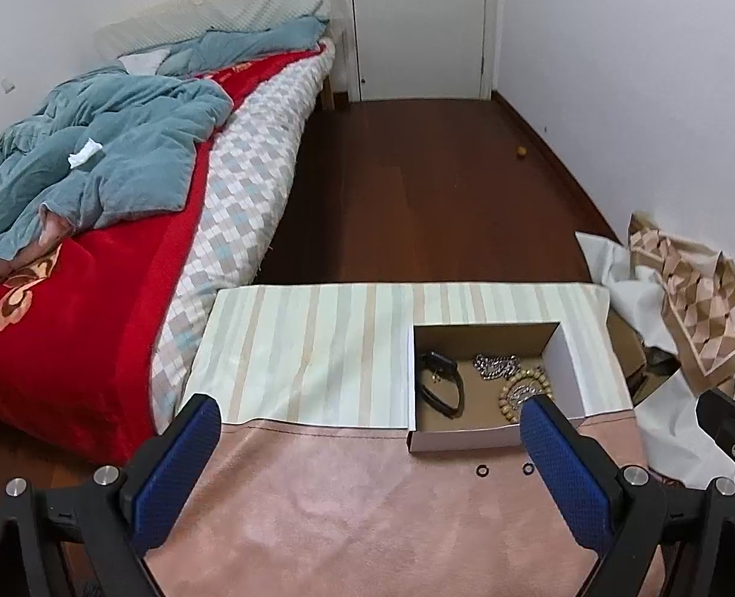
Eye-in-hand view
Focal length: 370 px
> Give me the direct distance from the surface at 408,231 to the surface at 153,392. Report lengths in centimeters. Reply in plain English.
Straight-line distance, the surface at 408,231 to the surface at 153,392: 102.9 cm.
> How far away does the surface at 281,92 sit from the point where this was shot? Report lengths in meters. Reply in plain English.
From the viewpoint of this photo, the surface at 281,92 is 1.055 m away.
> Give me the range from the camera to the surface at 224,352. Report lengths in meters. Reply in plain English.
Measured from the camera, the surface at 224,352 is 0.463 m away.
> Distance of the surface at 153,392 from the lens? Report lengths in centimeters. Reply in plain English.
The surface at 153,392 is at a depth of 40.1 cm.
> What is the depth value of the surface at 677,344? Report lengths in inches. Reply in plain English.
In this image, the depth of the surface at 677,344 is roughly 25.4 in.
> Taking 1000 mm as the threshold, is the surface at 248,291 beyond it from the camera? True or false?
false
